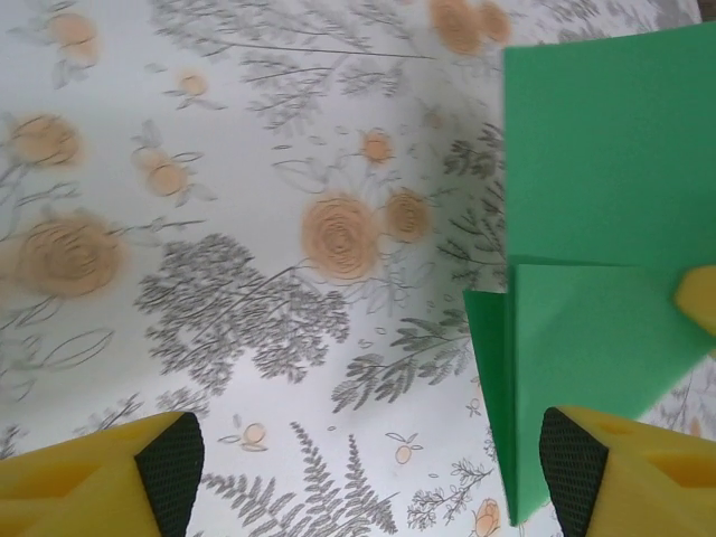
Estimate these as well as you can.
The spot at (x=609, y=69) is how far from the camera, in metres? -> 0.176 metres.
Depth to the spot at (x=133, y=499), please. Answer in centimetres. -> 6.9 centimetres.
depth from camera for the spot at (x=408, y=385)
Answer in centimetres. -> 21.0 centimetres.
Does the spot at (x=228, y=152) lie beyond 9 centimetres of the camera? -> Yes.
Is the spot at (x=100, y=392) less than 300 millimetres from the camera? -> Yes.
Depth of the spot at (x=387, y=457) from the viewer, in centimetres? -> 19.7 centimetres.
